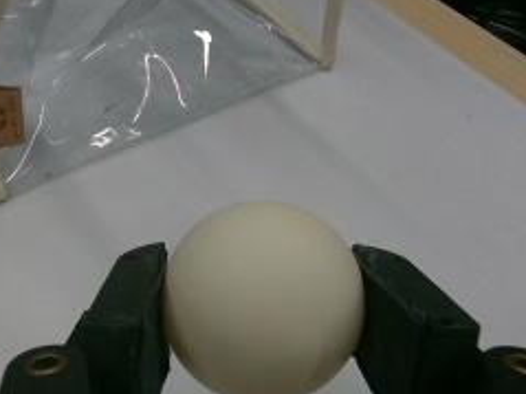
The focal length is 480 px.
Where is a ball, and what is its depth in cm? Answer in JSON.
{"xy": [263, 296], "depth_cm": 7.3}
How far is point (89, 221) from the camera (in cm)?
25.0
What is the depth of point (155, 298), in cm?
8.1
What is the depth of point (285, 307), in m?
0.072
